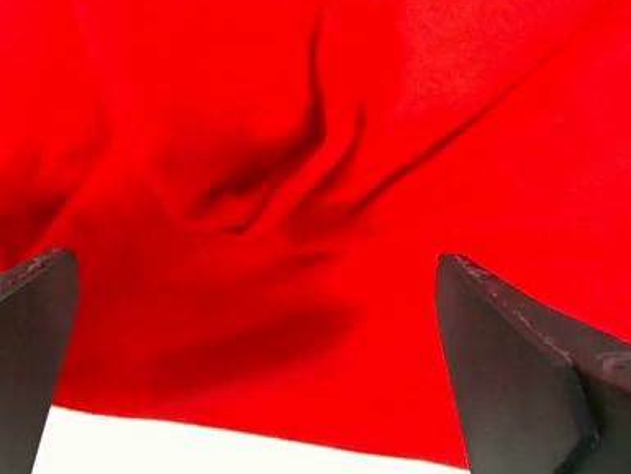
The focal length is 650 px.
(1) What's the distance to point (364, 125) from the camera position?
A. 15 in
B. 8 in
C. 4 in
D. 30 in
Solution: B.
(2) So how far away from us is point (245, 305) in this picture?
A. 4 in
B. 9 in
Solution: B.
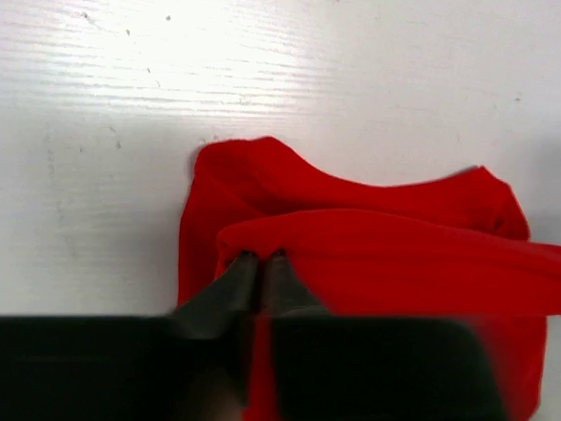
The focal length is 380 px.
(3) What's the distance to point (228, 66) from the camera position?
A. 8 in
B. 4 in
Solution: A.
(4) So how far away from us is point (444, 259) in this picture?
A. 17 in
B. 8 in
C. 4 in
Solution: B.
